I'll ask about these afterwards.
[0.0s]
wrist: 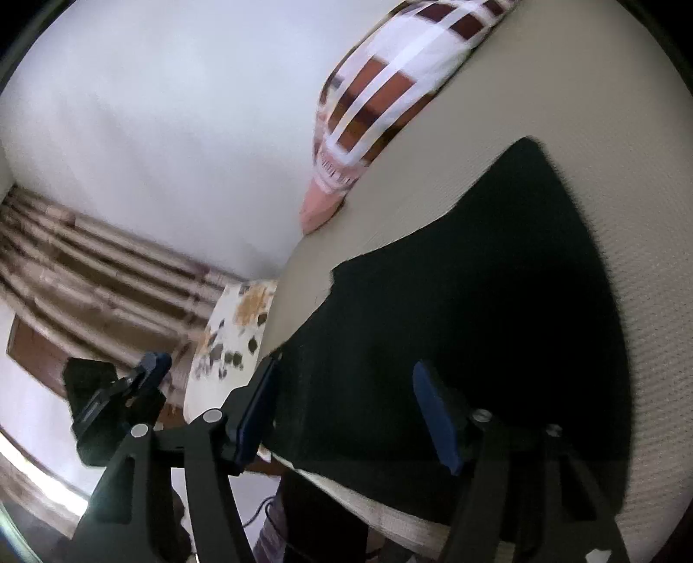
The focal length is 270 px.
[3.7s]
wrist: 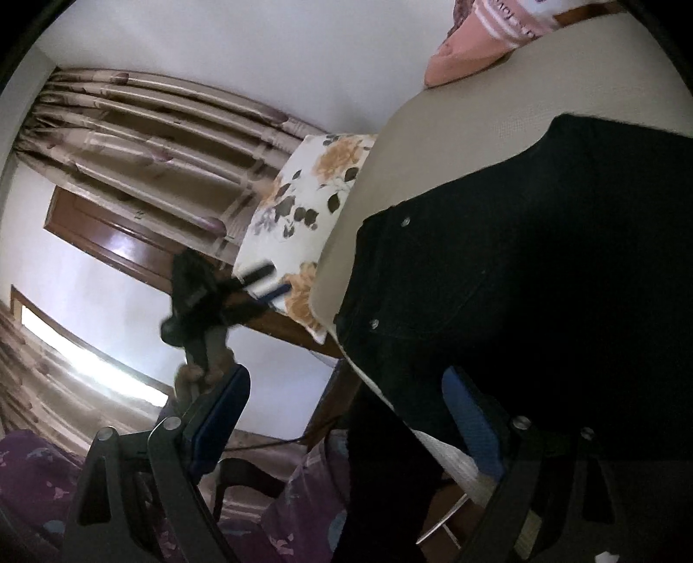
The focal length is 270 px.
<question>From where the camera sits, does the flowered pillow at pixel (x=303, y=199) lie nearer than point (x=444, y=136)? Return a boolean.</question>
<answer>false</answer>
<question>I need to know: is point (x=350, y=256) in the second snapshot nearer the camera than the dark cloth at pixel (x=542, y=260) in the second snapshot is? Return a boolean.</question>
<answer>false</answer>
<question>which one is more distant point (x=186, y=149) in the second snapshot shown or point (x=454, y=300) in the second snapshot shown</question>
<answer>point (x=186, y=149) in the second snapshot shown</answer>
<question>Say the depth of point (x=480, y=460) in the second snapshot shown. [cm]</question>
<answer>6.7 cm</answer>
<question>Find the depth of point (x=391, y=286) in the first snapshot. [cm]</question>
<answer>24.1 cm</answer>
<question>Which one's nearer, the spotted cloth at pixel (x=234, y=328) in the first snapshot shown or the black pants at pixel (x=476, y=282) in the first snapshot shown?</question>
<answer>the black pants</answer>
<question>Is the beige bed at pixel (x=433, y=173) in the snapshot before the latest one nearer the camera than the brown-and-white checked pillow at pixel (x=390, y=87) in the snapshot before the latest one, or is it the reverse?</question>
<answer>the beige bed</answer>
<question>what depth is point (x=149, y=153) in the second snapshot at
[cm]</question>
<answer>84.3 cm</answer>
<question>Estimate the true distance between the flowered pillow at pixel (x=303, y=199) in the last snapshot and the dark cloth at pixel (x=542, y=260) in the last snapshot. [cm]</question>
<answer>71.3 cm</answer>
